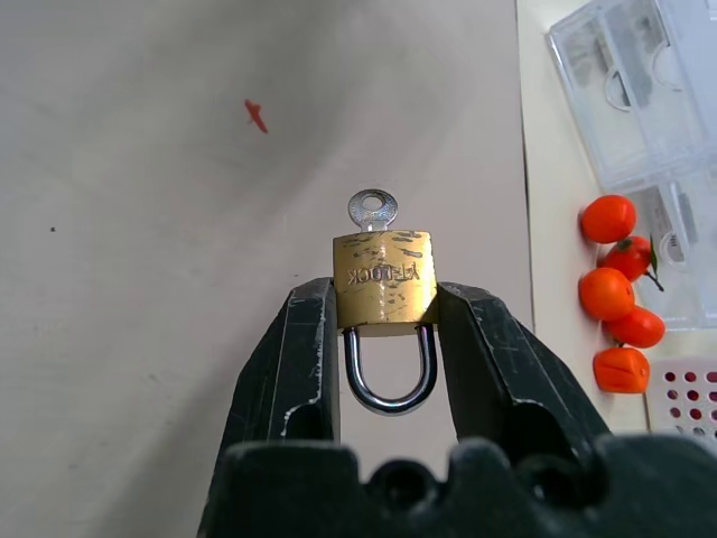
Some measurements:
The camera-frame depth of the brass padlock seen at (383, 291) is 3.9 in.
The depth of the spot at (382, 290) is 3.9 in.
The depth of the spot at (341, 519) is 2.0 in.
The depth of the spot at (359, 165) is 8.5 in.
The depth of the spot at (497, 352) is 2.7 in.
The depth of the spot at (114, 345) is 5.3 in.
